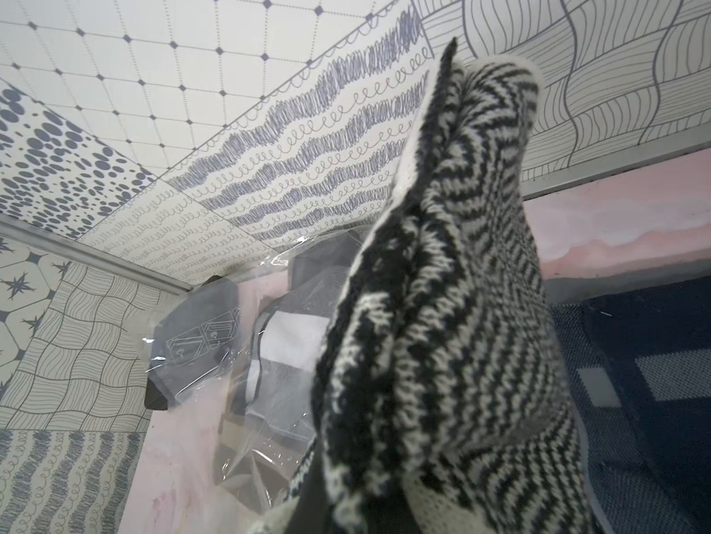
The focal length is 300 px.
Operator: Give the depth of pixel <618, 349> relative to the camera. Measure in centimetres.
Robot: That's 26.5 centimetres.
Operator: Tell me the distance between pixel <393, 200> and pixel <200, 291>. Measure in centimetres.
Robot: ~64.0 centimetres
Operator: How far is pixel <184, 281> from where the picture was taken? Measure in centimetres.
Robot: 81.1 centimetres.
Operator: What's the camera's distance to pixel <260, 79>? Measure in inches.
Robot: 12.0 inches.
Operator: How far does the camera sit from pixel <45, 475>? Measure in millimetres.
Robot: Its depth is about 558 millimetres.
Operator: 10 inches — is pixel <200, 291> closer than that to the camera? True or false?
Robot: false
